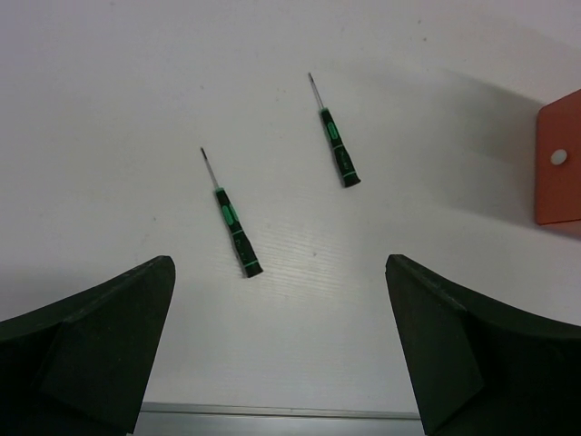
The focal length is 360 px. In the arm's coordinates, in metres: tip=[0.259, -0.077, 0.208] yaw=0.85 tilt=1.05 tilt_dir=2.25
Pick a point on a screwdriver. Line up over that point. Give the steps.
Screwdriver: at (242, 247)
Where the gripper would land: (225, 269)
Offset right in the image ≈ 0.015 m
Offset up in the image ≈ 0.020 m
Image right, in the arm's axes = (cos(yaw), sin(yaw)) = (cos(0.85), sin(0.85)) = (0.660, 0.751)
Image up, in the arm's axes = (-sin(yaw), cos(yaw)) = (-0.751, 0.660)
Move = offset right × image right + offset up × image up = 0.015 × (0.660, 0.751) + 0.020 × (-0.751, 0.660) = (-0.005, 0.024) m
Target = tip + move = (0.259, -0.077) + (-0.005, 0.024) = (0.254, -0.053) m
Distance to move = √((-0.005)² + 0.024²) = 0.025 m
Lined up before the move (within 0.02 m)? 0.025 ≥ 0.02, so no
